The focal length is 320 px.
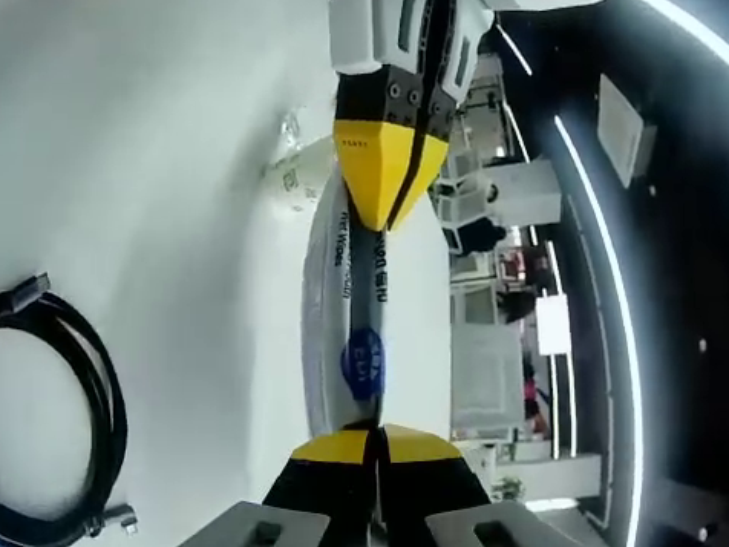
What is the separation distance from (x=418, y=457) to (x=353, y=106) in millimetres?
115

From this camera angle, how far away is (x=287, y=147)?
32.3 centimetres

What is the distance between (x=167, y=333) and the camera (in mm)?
177

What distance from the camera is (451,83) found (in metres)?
0.120

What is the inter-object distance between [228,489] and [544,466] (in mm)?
5854

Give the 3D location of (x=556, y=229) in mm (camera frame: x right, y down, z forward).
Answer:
(3084, -737, 4570)

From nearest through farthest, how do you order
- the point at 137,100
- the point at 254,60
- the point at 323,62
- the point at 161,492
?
the point at 161,492 < the point at 137,100 < the point at 254,60 < the point at 323,62

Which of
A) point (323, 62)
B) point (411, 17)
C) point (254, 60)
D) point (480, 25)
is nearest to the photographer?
point (411, 17)

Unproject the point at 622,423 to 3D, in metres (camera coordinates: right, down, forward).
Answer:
(3.750, 2.165, 3.249)

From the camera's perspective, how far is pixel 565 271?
442.3 cm

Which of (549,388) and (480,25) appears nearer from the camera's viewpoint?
(480,25)

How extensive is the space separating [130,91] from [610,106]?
387.1 centimetres

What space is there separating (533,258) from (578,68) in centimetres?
278.5

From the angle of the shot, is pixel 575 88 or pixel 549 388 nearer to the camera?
pixel 575 88

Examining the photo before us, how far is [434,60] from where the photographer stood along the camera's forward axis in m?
0.114

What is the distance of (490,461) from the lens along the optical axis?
2663 millimetres

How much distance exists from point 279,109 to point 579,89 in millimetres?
4834

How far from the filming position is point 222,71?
235 millimetres

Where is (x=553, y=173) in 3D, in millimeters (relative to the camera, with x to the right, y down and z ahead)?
(2973, -1601, 4365)

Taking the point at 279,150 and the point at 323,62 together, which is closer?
the point at 279,150

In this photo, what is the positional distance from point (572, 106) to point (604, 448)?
541.9cm

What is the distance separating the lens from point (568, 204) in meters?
4.436

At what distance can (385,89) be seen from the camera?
0.097 m
